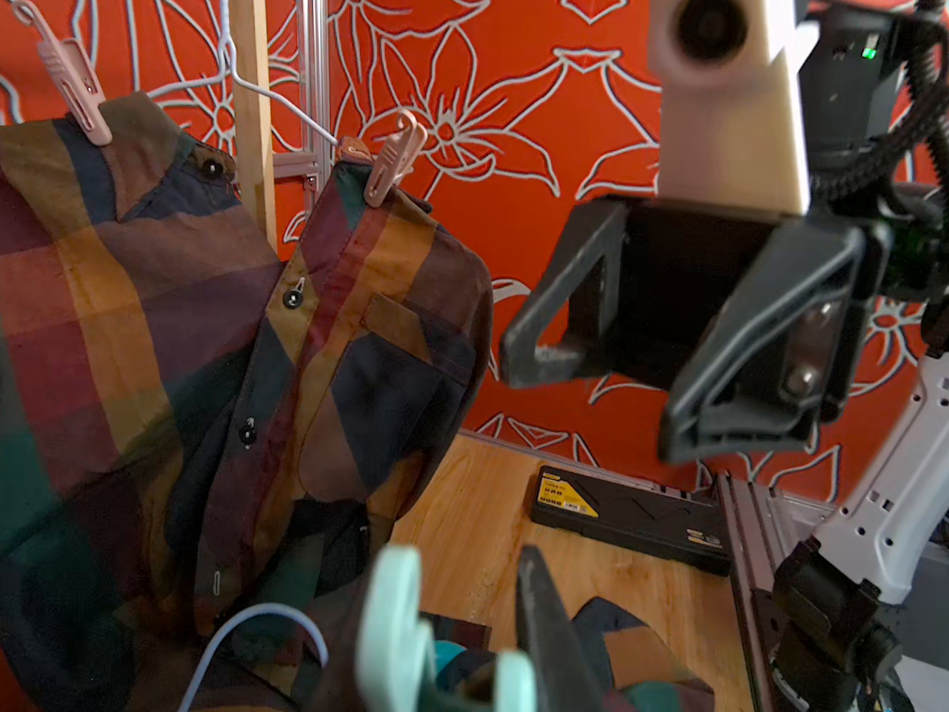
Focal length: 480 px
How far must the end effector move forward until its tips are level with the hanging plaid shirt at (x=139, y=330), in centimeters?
19.9
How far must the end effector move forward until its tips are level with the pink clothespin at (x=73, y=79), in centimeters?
25.3
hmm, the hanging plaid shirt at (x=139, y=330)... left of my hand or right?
left
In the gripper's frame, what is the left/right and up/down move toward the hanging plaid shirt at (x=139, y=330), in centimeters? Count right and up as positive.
-20.4, -6.4
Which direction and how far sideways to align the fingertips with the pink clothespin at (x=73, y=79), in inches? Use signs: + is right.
-9.3
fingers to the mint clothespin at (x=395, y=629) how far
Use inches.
1.1
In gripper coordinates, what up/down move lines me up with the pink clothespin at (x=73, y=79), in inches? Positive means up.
2.7
